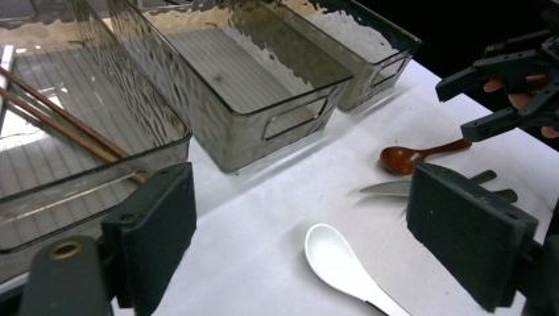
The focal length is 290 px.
Operator: Is the distance from the camera to pixel x=253, y=148 smaller than the distance from the camera to pixel x=117, y=169?
(a) No
(b) Yes
Robot: (a) No
Operator: Please report the distance between the lens and pixel x=467, y=103.
(a) 0.495 m
(b) 0.255 m
Robot: (a) 0.495 m
Operator: So is pixel x=305, y=52 further from the camera than 0.2 m, would you say?
(a) No
(b) Yes
Robot: (b) Yes
Operator: Need the closer of pixel x=310, y=300 and pixel x=23, y=246 to the camera.
(a) pixel x=23, y=246
(b) pixel x=310, y=300
Robot: (a) pixel x=23, y=246
Operator: How far into the scene is pixel x=459, y=269, counting from the camera?
(a) 0.077 m
(b) 0.029 m
(c) 0.047 m
Robot: (a) 0.077 m
